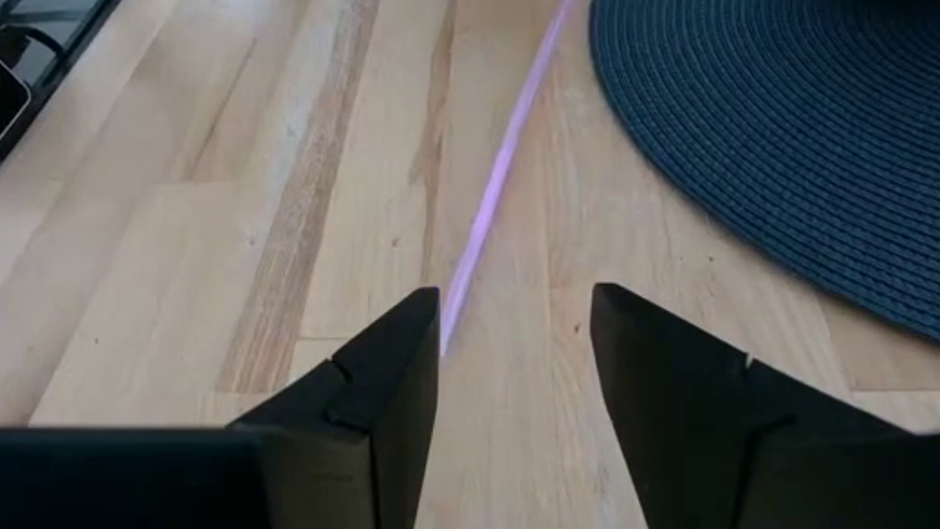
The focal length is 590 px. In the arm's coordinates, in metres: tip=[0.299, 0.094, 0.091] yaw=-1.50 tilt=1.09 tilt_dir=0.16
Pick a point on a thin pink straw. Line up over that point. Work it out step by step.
Thin pink straw: at (460, 282)
Spot straight below the gripper: (536, 469)
Gap right in the image ≈ -0.023 m
Gap up in the image ≈ 0.070 m
Image right, in the arm's axes = (cos(yaw), sin(yaw)) = (cos(-1.50), sin(-1.50)) = (0.071, -0.997)
Image up, in the arm's axes = (-sin(yaw), cos(yaw)) = (0.997, 0.071)
Move = gap right × image right + gap up × image up = -0.023 × (0.071, -0.997) + 0.070 × (0.997, 0.071) = (0.068, 0.028) m
Target = tip + move = (0.299, 0.094) + (0.068, 0.028) = (0.367, 0.122) m
Length of the move = √(0.068² + 0.028²) = 0.074 m
Already lined up (within 0.02 m)? 0.074 ≥ 0.02, so no
